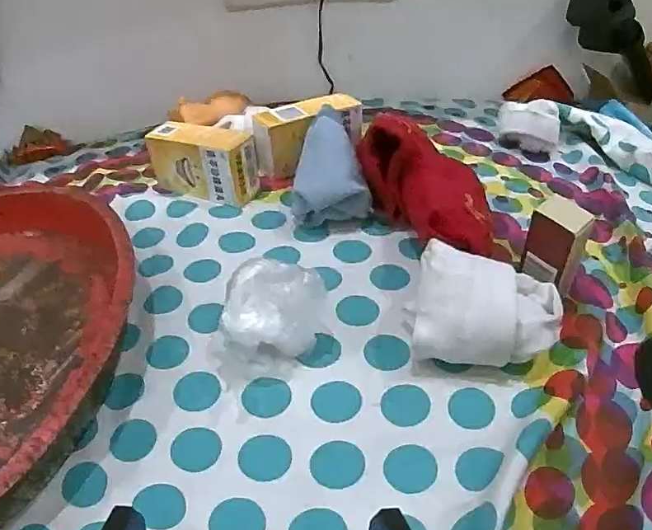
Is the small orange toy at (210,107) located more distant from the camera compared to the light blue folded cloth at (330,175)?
Yep
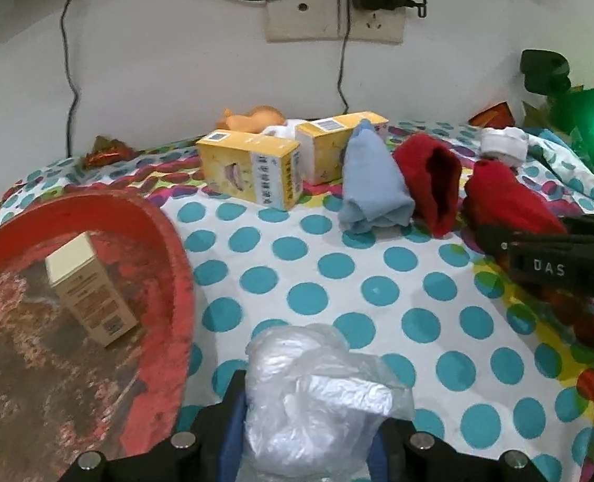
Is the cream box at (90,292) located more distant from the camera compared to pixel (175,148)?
Nope
